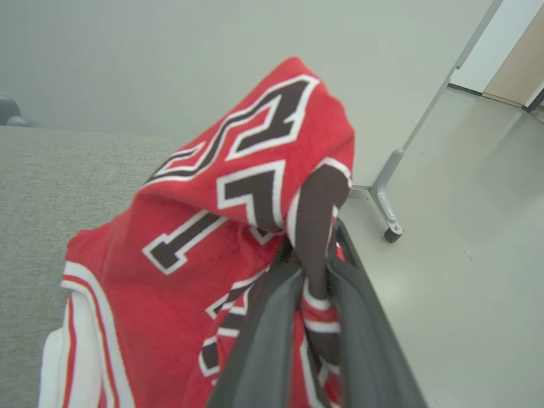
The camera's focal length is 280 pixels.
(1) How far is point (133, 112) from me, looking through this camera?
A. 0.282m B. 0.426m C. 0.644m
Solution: C
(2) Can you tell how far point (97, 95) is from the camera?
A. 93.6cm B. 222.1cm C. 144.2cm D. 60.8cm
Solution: D
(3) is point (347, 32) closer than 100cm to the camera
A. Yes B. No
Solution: A
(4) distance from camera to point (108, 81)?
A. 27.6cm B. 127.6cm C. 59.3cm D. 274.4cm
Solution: C
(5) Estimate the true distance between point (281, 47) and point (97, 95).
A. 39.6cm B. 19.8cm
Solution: A
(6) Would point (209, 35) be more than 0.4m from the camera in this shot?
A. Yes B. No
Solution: A
